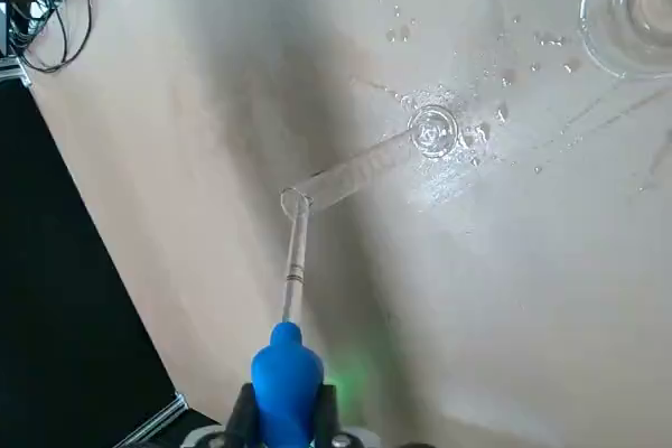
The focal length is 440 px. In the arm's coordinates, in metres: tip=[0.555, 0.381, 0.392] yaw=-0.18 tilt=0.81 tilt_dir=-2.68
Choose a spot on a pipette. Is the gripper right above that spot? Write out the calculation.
Pipette: pixel (288, 363)
Where the gripper would land: (572, 138)
Offset right in the picture: about 0.002 m
Offset up in the picture: about 0.023 m (measured parallel to the ground, though from here the point appears below the landing spot)
Picture right, in the arm's axes = (cos(yaw), sin(yaw)) = (cos(-0.18), sin(-0.18)) = (0.984, -0.179)
Picture up, in the arm's axes = (-sin(yaw), cos(yaw)) = (0.179, 0.984)
Move = offset right * picture right + offset up * picture up = 0.002 * (0.984, -0.179) + 0.023 * (0.179, 0.984) = (0.006, 0.022) m
New position = tip + move = (0.555, 0.381) + (0.006, 0.022) = (0.561, 0.403) m
Length of the move = sqrt(0.006^2 + 0.022^2) = 0.023 m
Lined up (within 0.02 m)? 0.023 >= 0.02, so no
